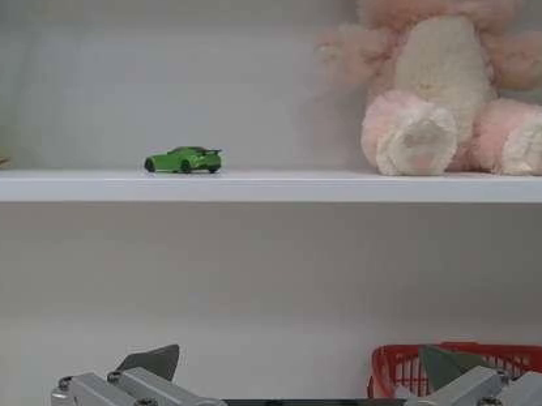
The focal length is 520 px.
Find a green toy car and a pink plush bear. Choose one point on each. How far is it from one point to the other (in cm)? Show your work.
Green toy car: pixel (183, 159), depth ≈ 47.2 cm
Pink plush bear: pixel (448, 54), depth ≈ 49.8 cm
Difference in the image plane ≈ 27.5 cm
Depth difference = 49.8 - 47.2 = 2.6 cm
Distance = sqrt(difference in the image plane^2 + depth difference^2) = sqrt(27.5^2 + 2.6^2) = 27.6 cm
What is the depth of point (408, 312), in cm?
67.1
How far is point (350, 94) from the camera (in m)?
0.624
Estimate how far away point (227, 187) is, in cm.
40.5
